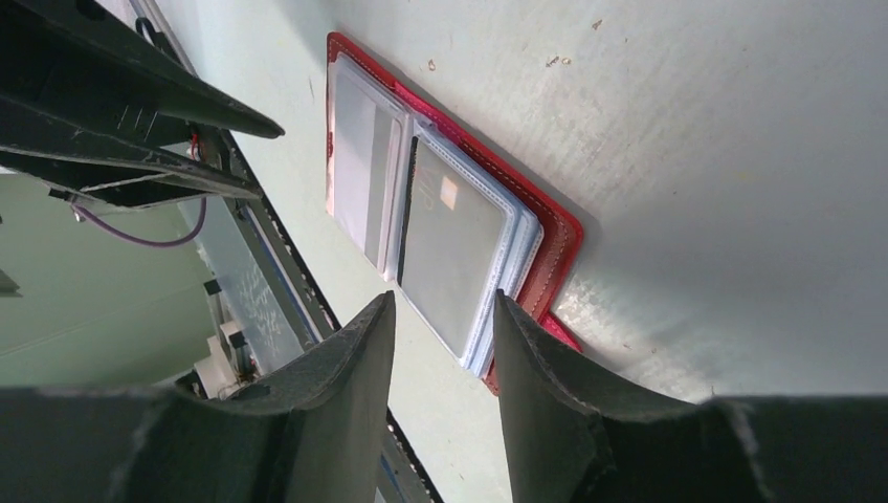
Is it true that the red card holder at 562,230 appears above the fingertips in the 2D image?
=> Yes.
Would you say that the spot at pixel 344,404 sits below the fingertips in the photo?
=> Yes.
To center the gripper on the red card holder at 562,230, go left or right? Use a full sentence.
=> With the gripper as reference, the red card holder at 562,230 sits to the right.
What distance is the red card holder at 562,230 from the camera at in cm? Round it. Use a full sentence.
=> Along the camera's viewing axis, the red card holder at 562,230 is 14 cm out.
